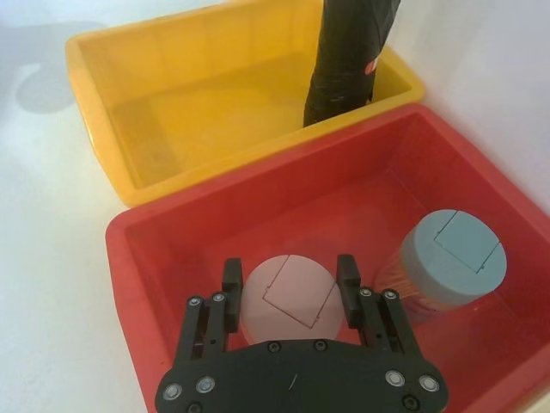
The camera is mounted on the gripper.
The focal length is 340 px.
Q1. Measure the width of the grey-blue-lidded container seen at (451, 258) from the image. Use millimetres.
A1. Somewhere near 51 mm.

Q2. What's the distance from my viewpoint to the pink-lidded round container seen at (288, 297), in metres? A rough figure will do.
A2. Around 0.16 m.

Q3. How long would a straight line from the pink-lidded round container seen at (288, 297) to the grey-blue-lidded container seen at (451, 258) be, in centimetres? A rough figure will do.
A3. Just about 9 cm.

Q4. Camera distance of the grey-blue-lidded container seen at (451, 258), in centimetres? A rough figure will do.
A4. Around 17 cm.

